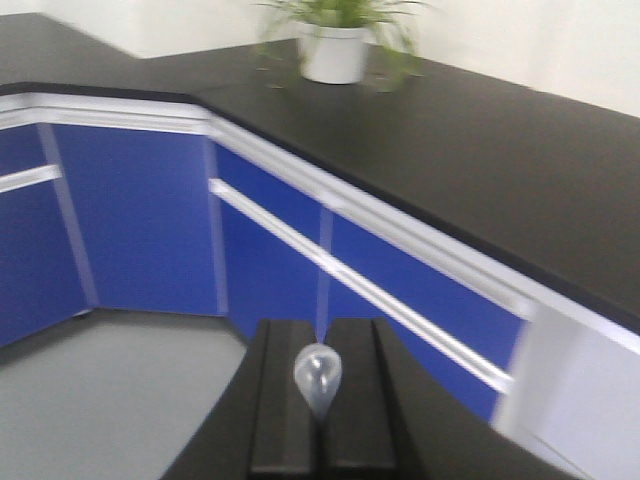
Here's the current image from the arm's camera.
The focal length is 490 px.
Could you estimate how far the spot at pixel [8, 80] is from the camera? Tell me briefly.
=> 1046 mm.
how far away is the spot at pixel [348, 30] from the spot at pixel [428, 126]
Tell me briefly.
=> 305 mm
I want to know how far the spot at pixel [237, 219] is from the spot at pixel [335, 18]. Tell me briefly.
=> It comes to 502 mm.
The spot at pixel [8, 314] nearer to the lens than the spot at pixel [428, 126]? (Y/N)
=> N
